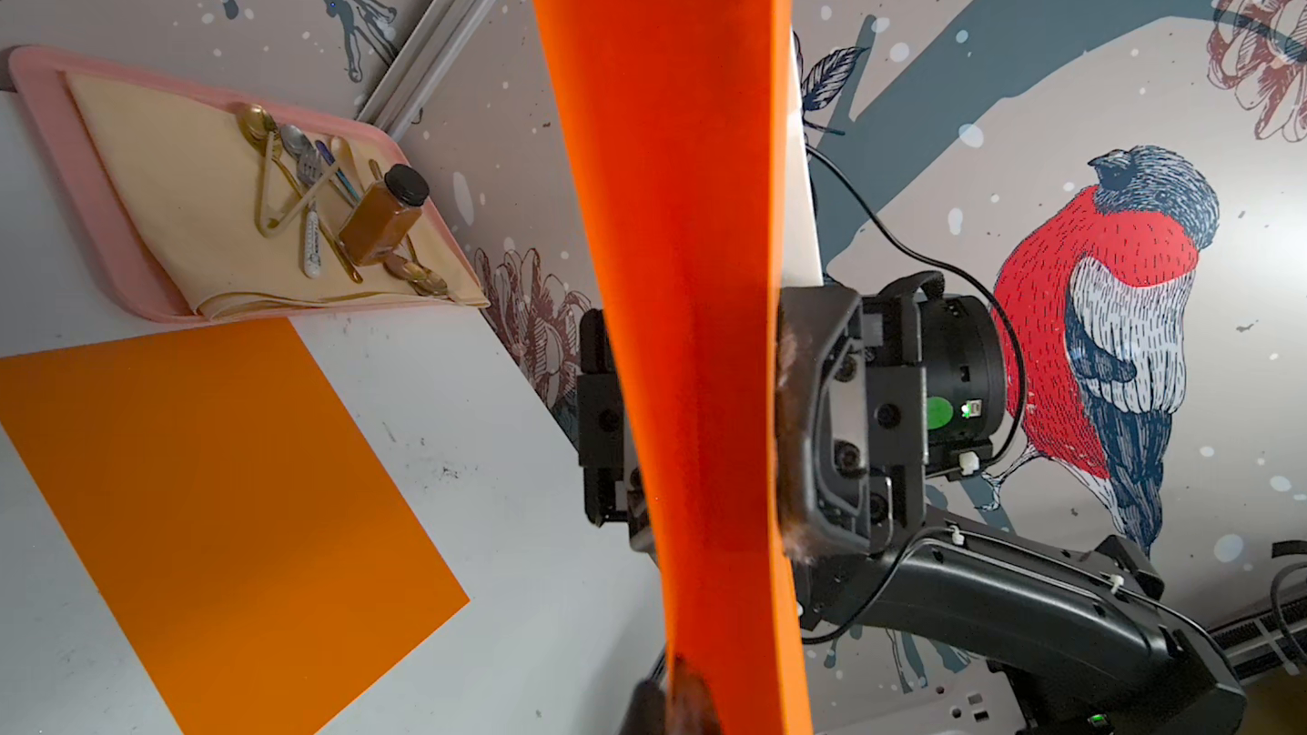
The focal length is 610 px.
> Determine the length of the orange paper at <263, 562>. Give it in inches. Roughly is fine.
11 in
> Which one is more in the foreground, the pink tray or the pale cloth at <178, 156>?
The pink tray
